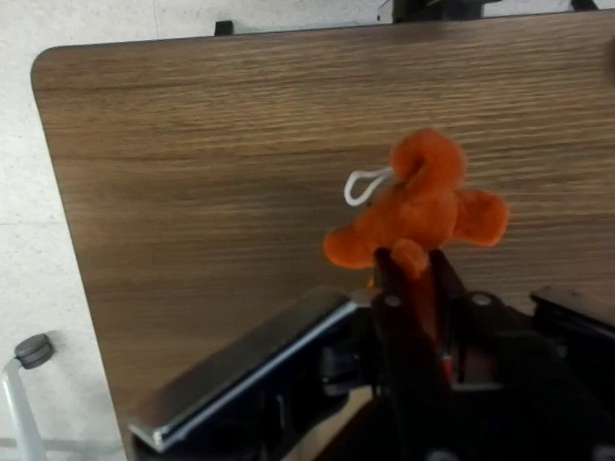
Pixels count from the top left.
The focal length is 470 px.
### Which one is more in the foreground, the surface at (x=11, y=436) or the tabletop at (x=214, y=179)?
tabletop at (x=214, y=179)

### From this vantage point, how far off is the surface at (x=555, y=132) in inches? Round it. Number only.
9

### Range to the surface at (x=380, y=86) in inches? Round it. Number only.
9

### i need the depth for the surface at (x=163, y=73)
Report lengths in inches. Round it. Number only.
9

